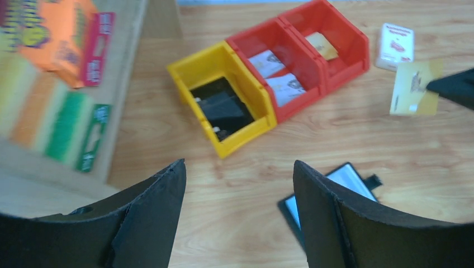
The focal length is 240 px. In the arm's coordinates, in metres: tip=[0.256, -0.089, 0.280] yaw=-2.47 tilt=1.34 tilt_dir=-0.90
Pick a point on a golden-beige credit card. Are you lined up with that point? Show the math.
Golden-beige credit card: at (413, 100)
Where the gripper would land if lowered straight down: (235, 219)
Error right in the picture ~ 0.245 m
Error up in the picture ~ 0.141 m
Picture right, in the arm's axes = (cos(yaw), sin(yaw)) = (cos(-2.47), sin(-2.47)) = (-0.783, -0.622)
Picture up, in the arm's axes = (-sin(yaw), cos(yaw)) = (0.622, -0.783)
Move = error right * picture right + error up * picture up = 0.245 * (-0.783, -0.622) + 0.141 * (0.622, -0.783) = (-0.104, -0.263) m
New position = tip + move = (0.256, -0.089) + (-0.104, -0.263) = (0.152, -0.352) m
Length of the move = sqrt((-0.104)**2 + (-0.263)**2) = 0.283 m
Lined up (within 0.02 m)? 0.283 >= 0.02, so no
